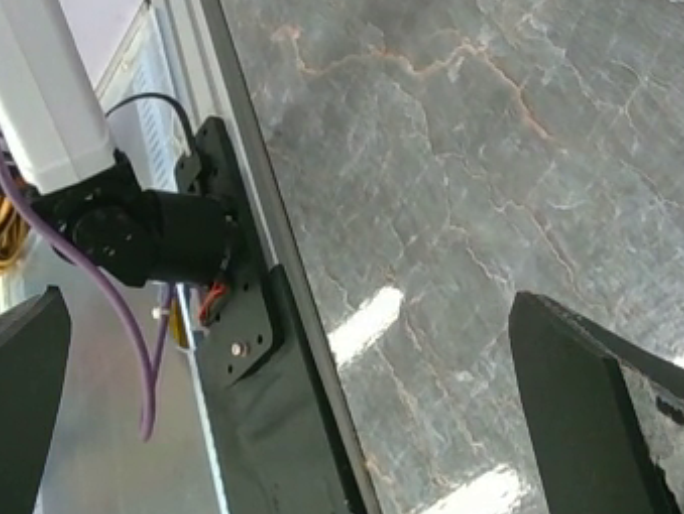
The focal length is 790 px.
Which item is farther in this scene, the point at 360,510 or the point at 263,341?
the point at 263,341

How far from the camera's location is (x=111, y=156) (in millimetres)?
441

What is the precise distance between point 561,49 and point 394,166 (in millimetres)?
117

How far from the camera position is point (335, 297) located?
46.8cm

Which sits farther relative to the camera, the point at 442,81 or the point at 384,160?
the point at 384,160

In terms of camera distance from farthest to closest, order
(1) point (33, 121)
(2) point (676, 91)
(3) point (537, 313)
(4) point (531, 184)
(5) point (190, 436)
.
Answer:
(5) point (190, 436), (1) point (33, 121), (4) point (531, 184), (2) point (676, 91), (3) point (537, 313)

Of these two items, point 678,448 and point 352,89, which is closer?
point 678,448

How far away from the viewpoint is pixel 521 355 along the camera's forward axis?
0.484 ft

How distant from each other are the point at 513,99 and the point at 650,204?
0.089 metres

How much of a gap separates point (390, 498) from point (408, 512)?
13mm

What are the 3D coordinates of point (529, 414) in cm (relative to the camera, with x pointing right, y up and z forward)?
(3.3, -2.8, 14.5)

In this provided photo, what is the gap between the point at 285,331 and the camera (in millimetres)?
498

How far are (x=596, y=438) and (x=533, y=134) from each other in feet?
0.883

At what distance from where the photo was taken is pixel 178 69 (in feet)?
2.192

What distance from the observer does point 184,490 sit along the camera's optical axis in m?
0.580

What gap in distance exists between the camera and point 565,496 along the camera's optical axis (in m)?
0.126

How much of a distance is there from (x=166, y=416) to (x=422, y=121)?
1.078ft

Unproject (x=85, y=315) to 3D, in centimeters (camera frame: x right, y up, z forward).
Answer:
(-25.6, -5.8, 77.9)

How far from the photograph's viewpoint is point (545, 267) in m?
0.353

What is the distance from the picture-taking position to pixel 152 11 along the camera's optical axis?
0.725 metres

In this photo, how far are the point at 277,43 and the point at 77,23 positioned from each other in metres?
0.302

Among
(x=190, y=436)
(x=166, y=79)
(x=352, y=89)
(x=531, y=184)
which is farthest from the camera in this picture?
(x=166, y=79)

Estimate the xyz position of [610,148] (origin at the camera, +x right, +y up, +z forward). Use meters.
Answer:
(0.112, 0.046, 0.332)
